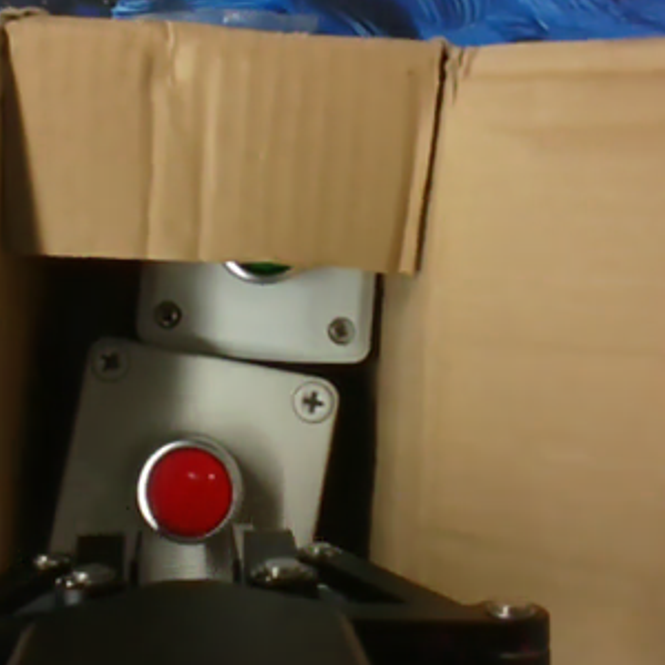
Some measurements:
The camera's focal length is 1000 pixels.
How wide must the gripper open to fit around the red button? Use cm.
2.4
